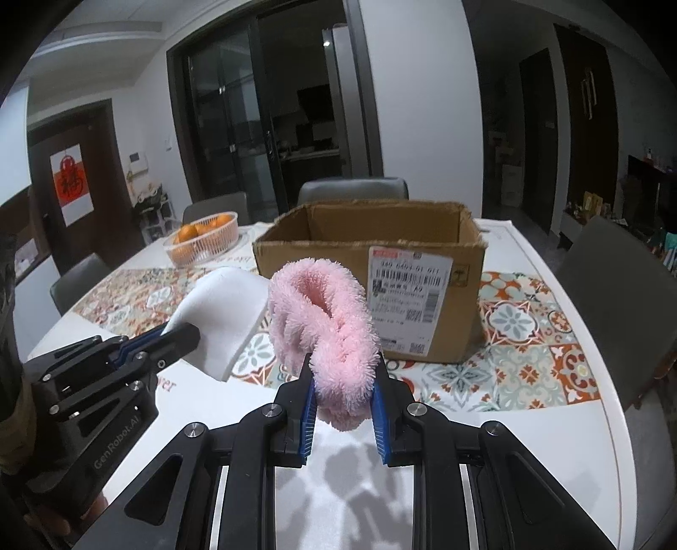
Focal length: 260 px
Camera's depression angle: 30 deg
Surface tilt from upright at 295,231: 3 deg
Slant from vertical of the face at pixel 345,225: 0 deg
